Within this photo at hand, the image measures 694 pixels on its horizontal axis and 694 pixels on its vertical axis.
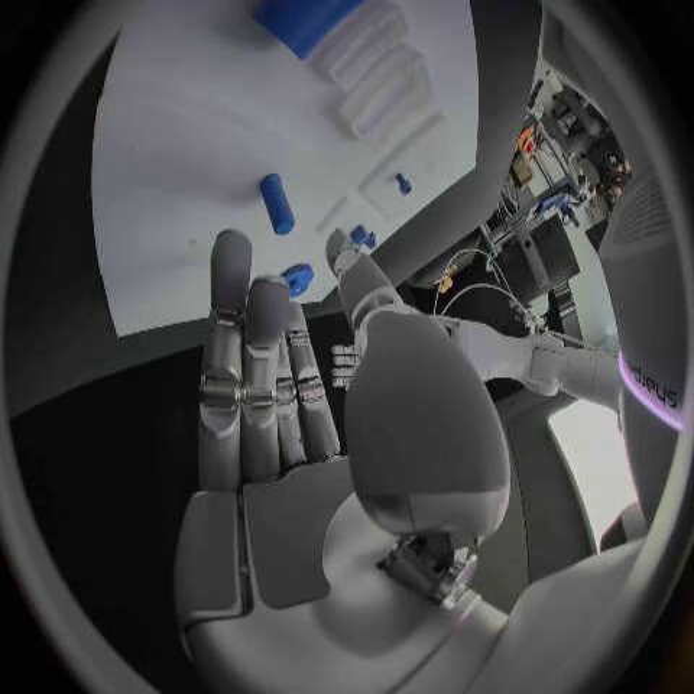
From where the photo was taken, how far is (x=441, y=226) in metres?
0.418

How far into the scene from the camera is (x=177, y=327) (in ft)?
0.755

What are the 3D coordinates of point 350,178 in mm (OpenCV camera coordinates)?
(10, -138, 172)

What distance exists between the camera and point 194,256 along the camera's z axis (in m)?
0.141

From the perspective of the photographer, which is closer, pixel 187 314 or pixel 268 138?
pixel 268 138

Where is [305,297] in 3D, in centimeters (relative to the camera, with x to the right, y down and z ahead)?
(-7.2, -8.1, 38.7)

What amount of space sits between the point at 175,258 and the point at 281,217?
0.104m

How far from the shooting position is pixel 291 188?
0.148 m

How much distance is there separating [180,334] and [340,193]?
288 mm

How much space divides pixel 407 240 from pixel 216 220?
15.32 inches

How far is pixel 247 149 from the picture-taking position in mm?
96

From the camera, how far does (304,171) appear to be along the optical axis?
0.454ft

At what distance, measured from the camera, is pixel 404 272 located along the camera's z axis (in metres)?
0.645

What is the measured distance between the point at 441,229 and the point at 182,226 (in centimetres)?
53.4

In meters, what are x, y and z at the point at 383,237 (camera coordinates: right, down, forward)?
(0.078, -0.159, 0.329)

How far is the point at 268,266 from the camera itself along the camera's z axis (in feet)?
0.758

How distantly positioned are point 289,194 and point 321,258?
5.36 inches

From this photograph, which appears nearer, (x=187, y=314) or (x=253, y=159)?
(x=253, y=159)

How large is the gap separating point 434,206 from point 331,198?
240 mm

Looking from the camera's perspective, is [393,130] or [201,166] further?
[393,130]

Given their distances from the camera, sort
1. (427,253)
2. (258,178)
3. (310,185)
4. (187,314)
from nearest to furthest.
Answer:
(258,178) → (310,185) → (187,314) → (427,253)

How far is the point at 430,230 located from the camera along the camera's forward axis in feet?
1.345

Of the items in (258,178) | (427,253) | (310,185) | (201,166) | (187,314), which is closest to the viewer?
(201,166)
